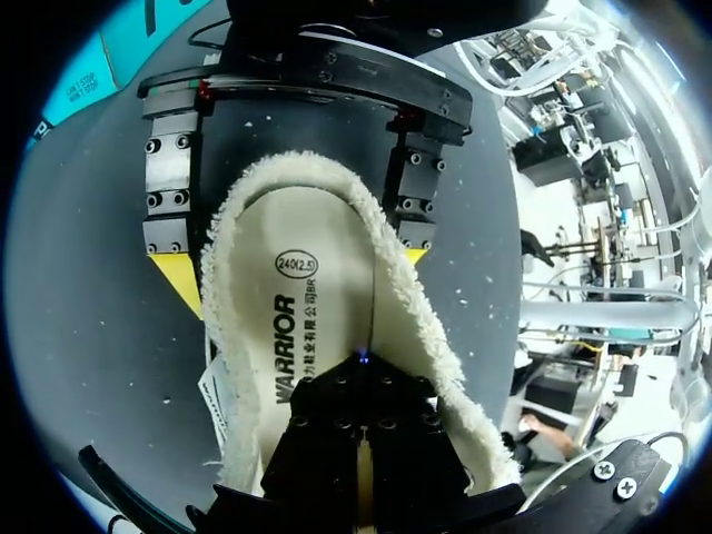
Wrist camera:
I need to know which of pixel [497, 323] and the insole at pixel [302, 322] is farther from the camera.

Pixel [497, 323] is the farther one.

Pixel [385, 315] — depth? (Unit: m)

Roughly 0.098 meters from the viewpoint.

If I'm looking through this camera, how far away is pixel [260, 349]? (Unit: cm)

Maybe 8.9 centimeters.

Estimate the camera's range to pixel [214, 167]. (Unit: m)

Pixel [214, 167] sits about 0.101 meters away.

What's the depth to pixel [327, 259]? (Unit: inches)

3.8 inches from the camera.

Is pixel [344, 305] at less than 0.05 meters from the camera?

no

